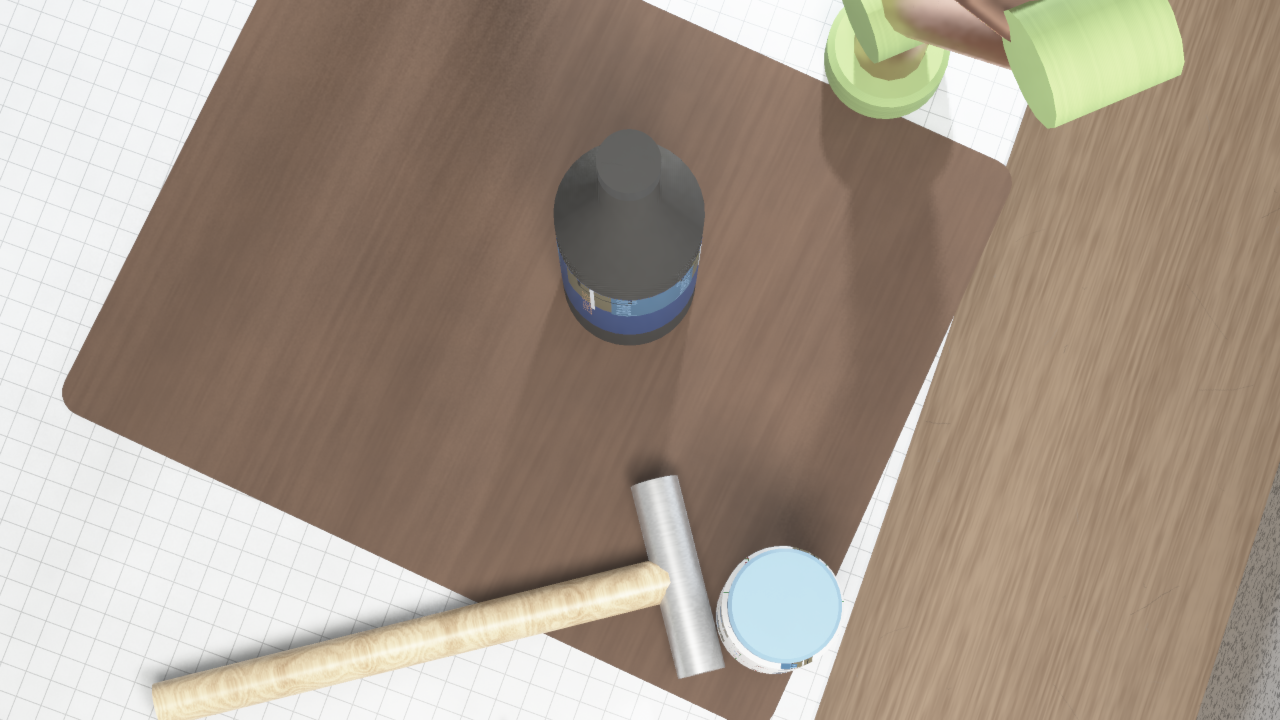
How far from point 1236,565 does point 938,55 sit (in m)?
0.750

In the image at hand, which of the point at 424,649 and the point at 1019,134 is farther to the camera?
the point at 1019,134

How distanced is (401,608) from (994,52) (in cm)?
50.0

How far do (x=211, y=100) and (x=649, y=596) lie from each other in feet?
1.261

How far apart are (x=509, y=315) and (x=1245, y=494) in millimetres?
826

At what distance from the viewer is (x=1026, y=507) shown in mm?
2042

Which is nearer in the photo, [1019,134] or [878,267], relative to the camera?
[878,267]

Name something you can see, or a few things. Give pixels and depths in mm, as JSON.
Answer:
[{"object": "bottle", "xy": [629, 238], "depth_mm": 1230}]

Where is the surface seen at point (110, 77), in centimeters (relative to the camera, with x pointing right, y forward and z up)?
(-30.7, 147.4, 16.4)

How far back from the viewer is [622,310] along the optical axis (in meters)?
1.334

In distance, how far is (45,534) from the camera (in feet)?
4.707

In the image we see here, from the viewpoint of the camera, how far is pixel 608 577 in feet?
4.622

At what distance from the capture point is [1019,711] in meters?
2.017

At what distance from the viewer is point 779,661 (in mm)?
1309

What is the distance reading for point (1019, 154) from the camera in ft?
6.841

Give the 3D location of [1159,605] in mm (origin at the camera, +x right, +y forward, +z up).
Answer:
(415, 2030, -196)

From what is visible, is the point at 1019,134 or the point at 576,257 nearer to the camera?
the point at 576,257

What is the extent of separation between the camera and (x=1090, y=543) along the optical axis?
203.7 centimetres
